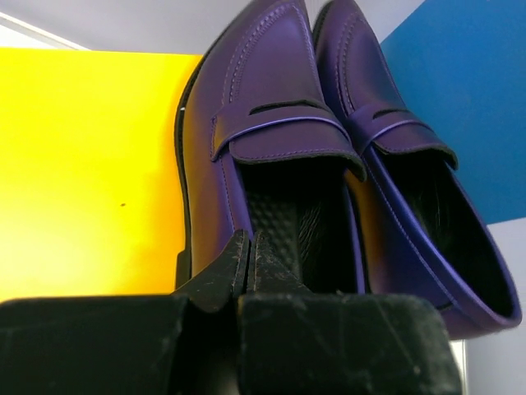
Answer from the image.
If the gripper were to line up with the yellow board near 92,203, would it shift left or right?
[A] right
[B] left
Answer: B
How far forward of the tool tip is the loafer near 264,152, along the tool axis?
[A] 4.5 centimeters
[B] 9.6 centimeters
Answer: A
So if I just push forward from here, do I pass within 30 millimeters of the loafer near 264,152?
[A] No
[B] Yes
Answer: B
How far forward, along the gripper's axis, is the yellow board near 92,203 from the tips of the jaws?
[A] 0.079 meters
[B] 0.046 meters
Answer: B
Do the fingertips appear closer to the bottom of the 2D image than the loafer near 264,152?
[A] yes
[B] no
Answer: A
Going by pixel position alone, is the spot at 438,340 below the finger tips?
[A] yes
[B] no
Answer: A
